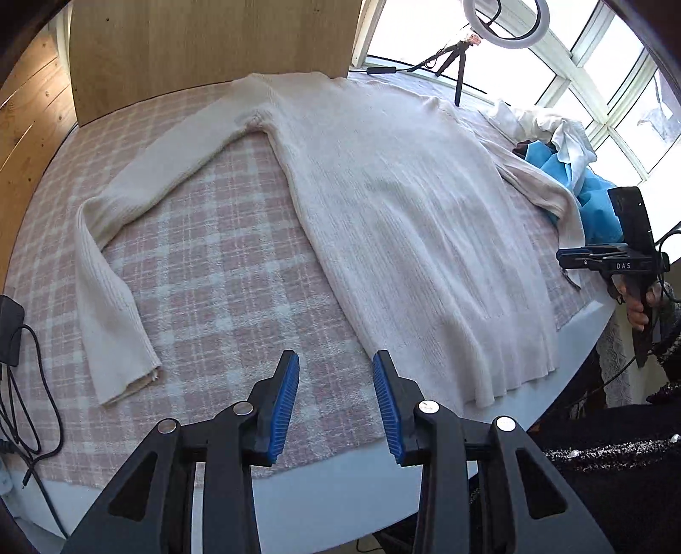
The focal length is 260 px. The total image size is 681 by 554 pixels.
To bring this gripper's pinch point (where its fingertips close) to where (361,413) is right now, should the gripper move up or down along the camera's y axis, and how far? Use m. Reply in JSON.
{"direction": "down", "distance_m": 0.056}

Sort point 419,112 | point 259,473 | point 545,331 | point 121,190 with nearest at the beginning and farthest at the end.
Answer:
1. point 259,473
2. point 121,190
3. point 545,331
4. point 419,112

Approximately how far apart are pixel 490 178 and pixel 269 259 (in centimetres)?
36.1

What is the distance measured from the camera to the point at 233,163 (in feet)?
0.774

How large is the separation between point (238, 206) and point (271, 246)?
0.053 m

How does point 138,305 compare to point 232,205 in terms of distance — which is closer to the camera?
point 138,305

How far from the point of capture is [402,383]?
91mm

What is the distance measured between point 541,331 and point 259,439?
31.9 cm

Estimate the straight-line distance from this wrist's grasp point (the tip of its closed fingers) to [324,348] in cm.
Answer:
5.9

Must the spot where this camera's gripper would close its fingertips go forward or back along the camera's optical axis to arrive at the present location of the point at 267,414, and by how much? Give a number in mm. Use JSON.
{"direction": "back", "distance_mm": 56}

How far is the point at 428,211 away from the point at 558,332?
0.243 metres

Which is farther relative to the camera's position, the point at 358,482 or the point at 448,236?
the point at 448,236

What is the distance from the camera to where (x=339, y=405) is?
17.4 centimetres

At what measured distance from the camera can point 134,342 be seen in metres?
0.152

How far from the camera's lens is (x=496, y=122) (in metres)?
0.476

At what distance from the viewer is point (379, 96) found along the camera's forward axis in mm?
378

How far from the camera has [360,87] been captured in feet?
1.260

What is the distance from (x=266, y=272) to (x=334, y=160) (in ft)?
0.504

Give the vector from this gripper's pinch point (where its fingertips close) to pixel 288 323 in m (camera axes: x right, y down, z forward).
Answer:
(-0.035, -0.009, 0.060)

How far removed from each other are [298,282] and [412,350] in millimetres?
106

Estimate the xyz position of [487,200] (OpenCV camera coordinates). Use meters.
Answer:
(0.211, -0.122, 0.306)

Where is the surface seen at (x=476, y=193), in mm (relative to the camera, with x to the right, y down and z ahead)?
(193, -130, 305)

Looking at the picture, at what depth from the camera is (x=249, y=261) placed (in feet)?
0.662

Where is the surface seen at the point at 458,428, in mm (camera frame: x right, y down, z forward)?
(36, 42, 64)

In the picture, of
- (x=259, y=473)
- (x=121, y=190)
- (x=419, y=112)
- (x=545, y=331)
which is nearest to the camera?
(x=259, y=473)

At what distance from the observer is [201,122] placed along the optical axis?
0.843 ft

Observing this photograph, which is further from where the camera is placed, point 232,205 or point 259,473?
point 232,205
